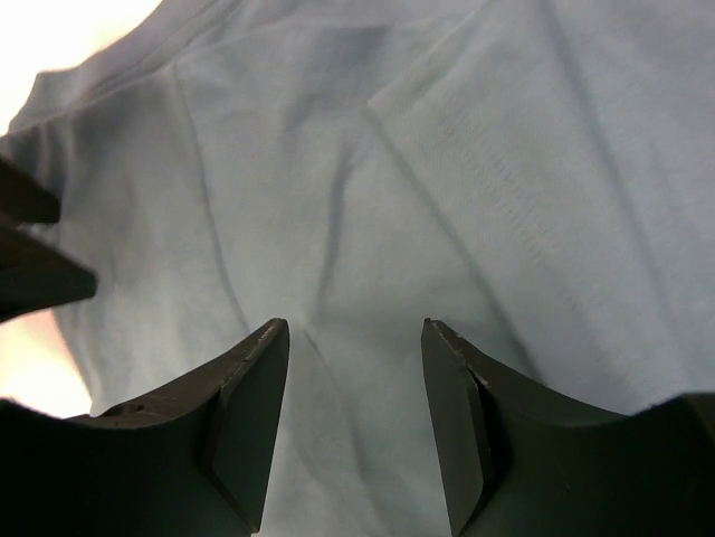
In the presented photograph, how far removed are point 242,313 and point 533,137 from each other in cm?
12.6

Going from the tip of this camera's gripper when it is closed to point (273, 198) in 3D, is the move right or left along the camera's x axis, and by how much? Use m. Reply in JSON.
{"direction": "left", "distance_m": 0.032}

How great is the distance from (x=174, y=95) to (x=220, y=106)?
0.086 feet

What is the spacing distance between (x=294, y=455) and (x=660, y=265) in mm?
142

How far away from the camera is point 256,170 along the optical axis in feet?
0.587

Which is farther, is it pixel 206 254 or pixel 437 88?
pixel 206 254

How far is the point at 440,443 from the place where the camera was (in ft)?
0.383

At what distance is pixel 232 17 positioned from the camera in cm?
18.4

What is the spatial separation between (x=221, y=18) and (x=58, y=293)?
134 mm

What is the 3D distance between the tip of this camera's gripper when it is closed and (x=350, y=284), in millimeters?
20

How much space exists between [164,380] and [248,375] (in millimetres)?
115

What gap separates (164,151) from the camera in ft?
0.642

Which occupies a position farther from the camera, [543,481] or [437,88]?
[437,88]

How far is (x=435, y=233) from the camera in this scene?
153 millimetres

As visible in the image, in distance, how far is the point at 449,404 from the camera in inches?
4.14

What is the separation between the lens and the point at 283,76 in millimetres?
175

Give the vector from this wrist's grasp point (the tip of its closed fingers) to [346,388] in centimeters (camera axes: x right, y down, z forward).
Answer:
(-0.3, 2.4, 1.4)

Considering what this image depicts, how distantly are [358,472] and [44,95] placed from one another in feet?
0.787

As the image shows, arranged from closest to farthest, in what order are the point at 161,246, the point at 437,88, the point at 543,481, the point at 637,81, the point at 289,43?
the point at 543,481 < the point at 637,81 < the point at 437,88 < the point at 289,43 < the point at 161,246

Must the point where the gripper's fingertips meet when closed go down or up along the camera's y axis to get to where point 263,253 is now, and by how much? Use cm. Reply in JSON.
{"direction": "up", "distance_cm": 2.6}

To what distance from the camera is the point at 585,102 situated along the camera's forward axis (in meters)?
0.137

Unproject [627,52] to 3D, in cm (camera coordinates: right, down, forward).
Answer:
(8.4, -6.6, 13.3)

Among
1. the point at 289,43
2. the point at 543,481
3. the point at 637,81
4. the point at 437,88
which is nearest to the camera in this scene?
the point at 543,481

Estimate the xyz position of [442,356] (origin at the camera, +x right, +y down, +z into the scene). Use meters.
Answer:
(0.023, 0.023, 0.112)

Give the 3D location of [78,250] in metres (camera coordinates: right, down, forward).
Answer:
(-0.135, -0.008, 0.214)

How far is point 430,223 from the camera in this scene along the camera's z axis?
6.04 inches
